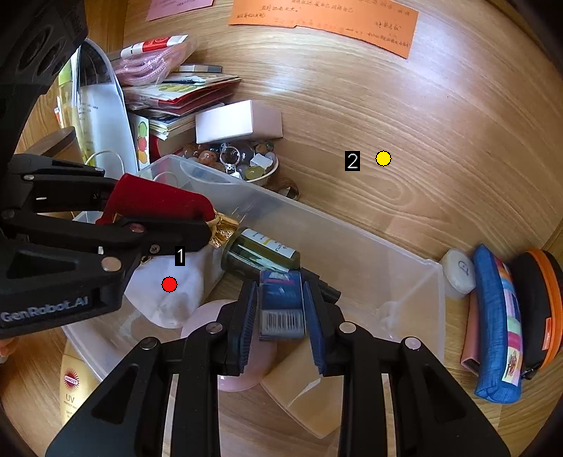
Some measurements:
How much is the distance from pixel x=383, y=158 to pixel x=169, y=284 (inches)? about 9.4 inches
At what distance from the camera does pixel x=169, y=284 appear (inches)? about 5.3 inches
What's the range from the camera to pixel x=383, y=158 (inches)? about 8.4 inches
